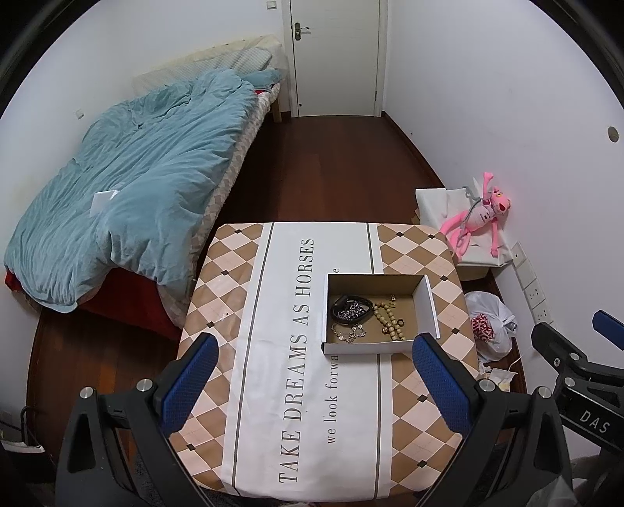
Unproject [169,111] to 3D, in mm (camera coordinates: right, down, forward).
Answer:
(-966, -1026, 1140)

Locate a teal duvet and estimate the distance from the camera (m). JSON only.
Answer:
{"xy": [129, 195], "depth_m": 0.420}

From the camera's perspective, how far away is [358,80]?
5.838 feet

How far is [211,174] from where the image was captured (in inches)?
24.05

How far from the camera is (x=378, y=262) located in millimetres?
491

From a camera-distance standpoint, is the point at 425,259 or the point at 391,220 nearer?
the point at 425,259

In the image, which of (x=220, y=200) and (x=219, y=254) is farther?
(x=220, y=200)

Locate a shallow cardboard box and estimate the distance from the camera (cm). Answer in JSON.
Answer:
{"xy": [427, 308], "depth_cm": 36.4}

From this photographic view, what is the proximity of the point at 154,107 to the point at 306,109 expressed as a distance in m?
1.466

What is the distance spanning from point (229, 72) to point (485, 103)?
1.563 meters

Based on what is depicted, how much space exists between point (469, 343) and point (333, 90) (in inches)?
94.11

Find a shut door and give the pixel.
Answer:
[335, 59]

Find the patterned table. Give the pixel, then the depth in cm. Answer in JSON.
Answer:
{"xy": [211, 407], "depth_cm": 32.7}

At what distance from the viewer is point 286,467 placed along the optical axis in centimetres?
27.0

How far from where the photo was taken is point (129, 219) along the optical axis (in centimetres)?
39.7

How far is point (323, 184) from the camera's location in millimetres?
1396

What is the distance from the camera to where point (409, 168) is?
151.4 centimetres

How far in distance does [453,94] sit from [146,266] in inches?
59.21

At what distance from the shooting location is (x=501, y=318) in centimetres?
65.0

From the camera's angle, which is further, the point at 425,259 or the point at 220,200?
the point at 220,200

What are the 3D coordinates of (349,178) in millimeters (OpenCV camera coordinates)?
(228, -542, 1427)
